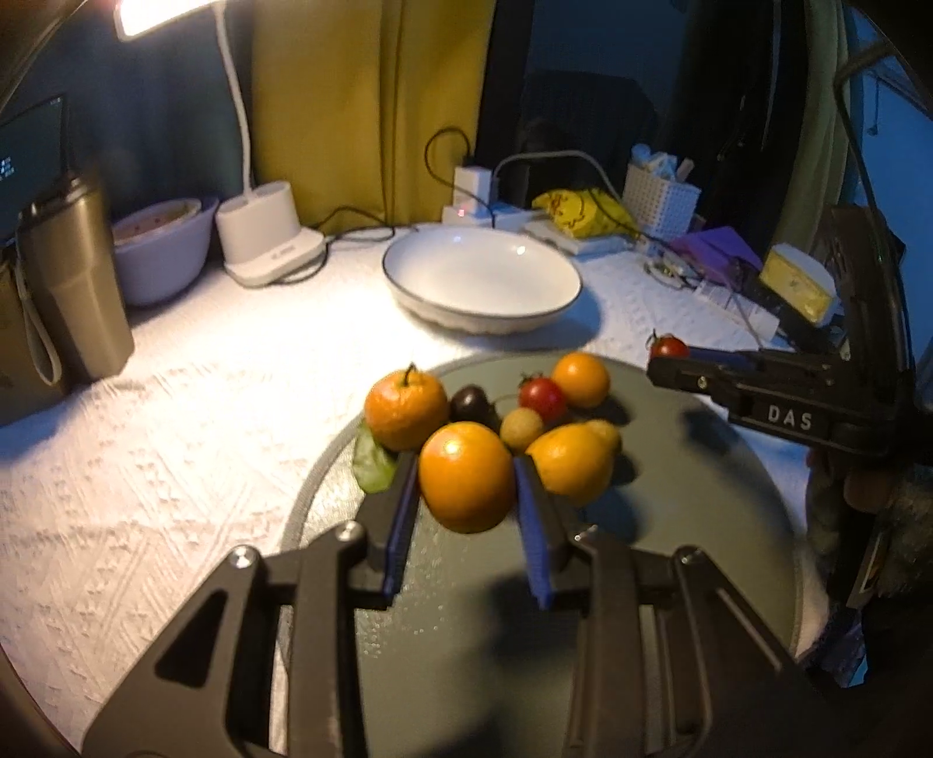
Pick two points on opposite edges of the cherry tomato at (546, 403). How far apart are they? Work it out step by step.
Real size ~ 3.2 cm
Endpoints: (523, 382), (563, 419)
Size in the image = sqrt((563 - 523)**2 + (419 - 382)**2) = 54 px
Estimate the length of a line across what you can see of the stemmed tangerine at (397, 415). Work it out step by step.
Real size ~ 4.4 cm
Endpoints: (375, 439), (435, 377)
Size in the image = sqrt((435 - 375)**2 + (439 - 377)**2) = 86 px
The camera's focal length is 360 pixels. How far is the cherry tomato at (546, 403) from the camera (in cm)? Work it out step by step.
Distance = focal length * real size / size in the image = 360 * 3.2 / 54 = 21.3 cm
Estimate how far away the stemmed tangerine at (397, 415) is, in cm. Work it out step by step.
Distance = focal length * real size / size in the image = 360 * 4.4 / 86 = 18.4 cm
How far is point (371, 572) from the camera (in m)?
0.065
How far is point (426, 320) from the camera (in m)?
0.283
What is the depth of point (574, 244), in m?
0.398
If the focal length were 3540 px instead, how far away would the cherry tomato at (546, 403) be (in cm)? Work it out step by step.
Distance = focal length * real size / size in the image = 3540 * 3.2 / 54 = 209.8 cm
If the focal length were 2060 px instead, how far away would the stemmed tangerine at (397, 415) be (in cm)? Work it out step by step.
Distance = focal length * real size / size in the image = 2060 * 4.4 / 86 = 105.4 cm
